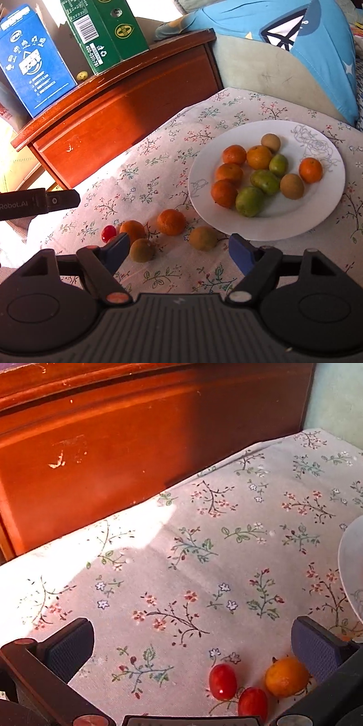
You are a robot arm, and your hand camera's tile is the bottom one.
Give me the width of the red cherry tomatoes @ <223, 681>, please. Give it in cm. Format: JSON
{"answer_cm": 1.9}
